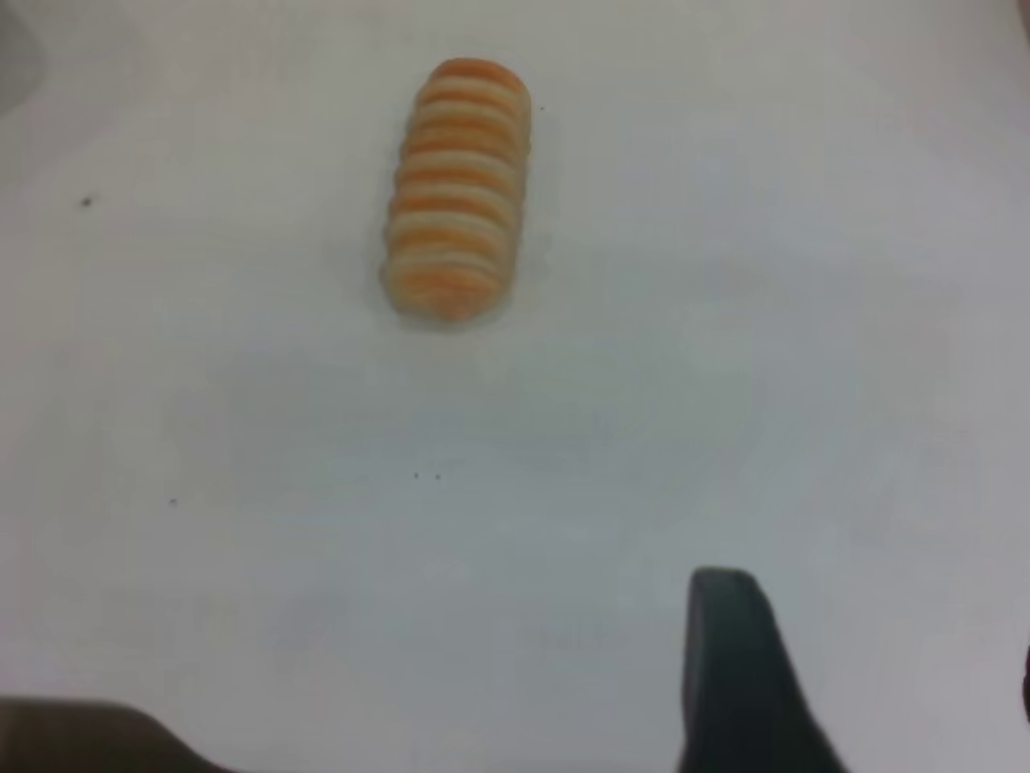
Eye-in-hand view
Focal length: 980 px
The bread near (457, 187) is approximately seven centimetres in width.
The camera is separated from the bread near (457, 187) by forty-six centimetres.
